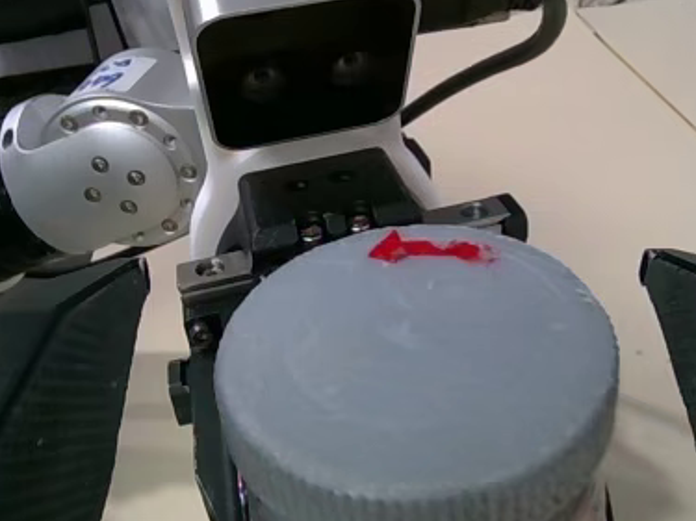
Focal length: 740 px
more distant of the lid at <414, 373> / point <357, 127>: point <357, 127>
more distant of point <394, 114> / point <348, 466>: point <394, 114>
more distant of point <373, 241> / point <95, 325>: point <373, 241>
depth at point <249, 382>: 8.4 cm
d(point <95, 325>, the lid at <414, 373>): 3.5 cm
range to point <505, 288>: 9.1 cm
